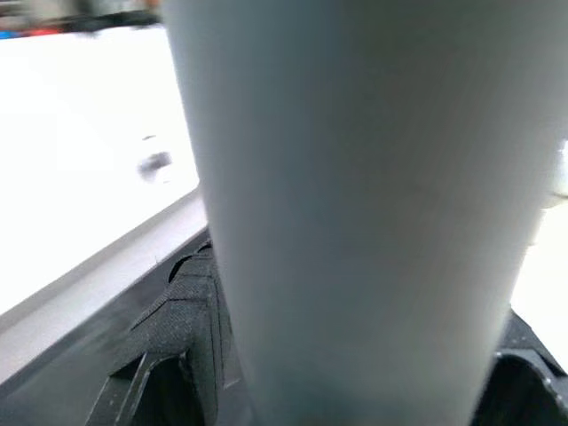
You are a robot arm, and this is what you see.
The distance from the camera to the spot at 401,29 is 34 mm.
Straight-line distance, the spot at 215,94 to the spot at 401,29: 21 mm.
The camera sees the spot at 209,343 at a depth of 69 mm.
